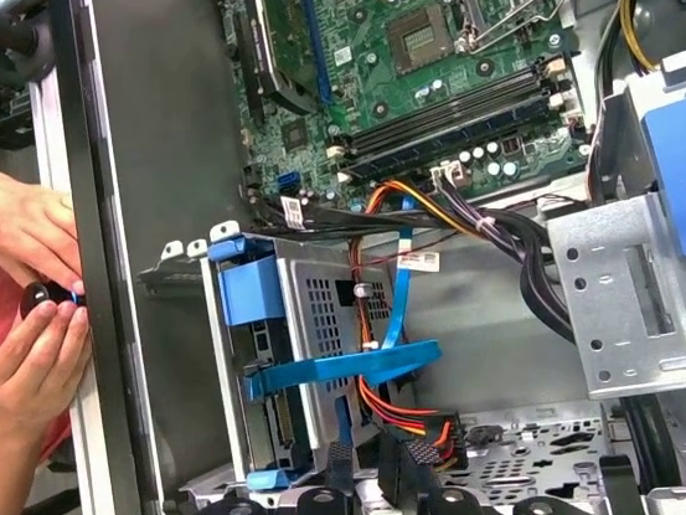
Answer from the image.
depth check: the disk located at column 278, row 423 vs the case wall located at column 139, row 219, which is farther
Format: JSON Answer: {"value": "case wall"}
hey which is further back, point column 313, row 403 or point column 509, row 118
Format: JSON Answer: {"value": "point column 509, row 118"}
In three-dimensional space, how far apart are the disk located at column 278, row 423 and the case wall located at column 139, row 219, in centimetres? Format: JSON Answer: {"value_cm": 13.3}
Checking: how far is point column 236, row 57 from my camera right now, in centimetres? Format: JSON Answer: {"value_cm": 41.3}
Please report the distance between the lens and point column 484, row 242. Answer in centimetres. Format: JSON Answer: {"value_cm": 33.4}
Estimate how far from the lens point column 273, row 243 is. Answer in centimetres. Format: JSON Answer: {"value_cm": 23.5}
Give an estimate of the distance between point column 577, row 106 and point column 583, row 263. Answer in centimetres. Format: JSON Answer: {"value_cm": 17.9}
